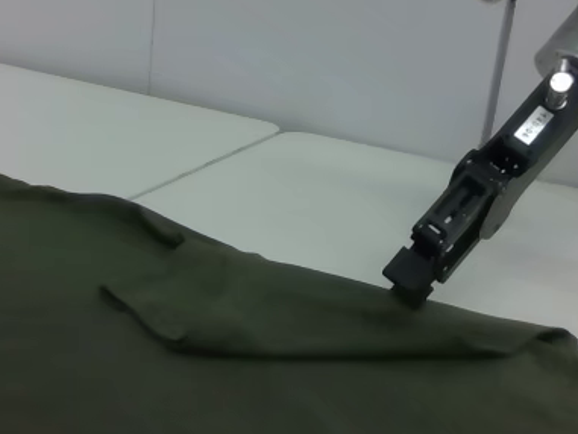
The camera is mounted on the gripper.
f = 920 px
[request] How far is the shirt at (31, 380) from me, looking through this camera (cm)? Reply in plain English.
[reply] Measured from the camera, the shirt at (31, 380) is 44.0 centimetres away.
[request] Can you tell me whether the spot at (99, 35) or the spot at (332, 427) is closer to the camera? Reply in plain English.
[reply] In this photo, of the spot at (99, 35) and the spot at (332, 427), the one closer to the camera is the spot at (332, 427).
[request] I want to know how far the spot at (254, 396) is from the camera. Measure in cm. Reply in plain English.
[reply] The picture puts the spot at (254, 396) at a depth of 45.2 centimetres.
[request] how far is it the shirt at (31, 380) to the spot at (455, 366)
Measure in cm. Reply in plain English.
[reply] The shirt at (31, 380) and the spot at (455, 366) are 22.2 centimetres apart.
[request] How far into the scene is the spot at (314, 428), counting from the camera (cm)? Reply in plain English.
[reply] The spot at (314, 428) appears at a camera distance of 43.6 centimetres.
